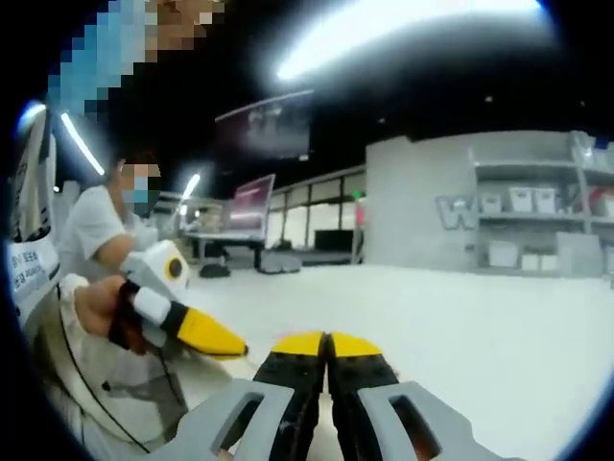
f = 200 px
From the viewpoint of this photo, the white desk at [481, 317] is 26.2 cm away.
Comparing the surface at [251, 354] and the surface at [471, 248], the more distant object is the surface at [471, 248].
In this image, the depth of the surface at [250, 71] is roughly 161.1 cm.
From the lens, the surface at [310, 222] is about 478.6 cm away.
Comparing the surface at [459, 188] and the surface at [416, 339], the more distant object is the surface at [459, 188].
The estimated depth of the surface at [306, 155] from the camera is 70.5 cm.
